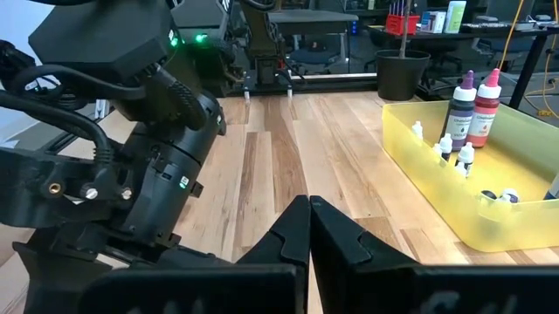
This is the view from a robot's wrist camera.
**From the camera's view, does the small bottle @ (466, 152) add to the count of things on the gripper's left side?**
no

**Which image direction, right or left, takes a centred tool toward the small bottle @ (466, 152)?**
right

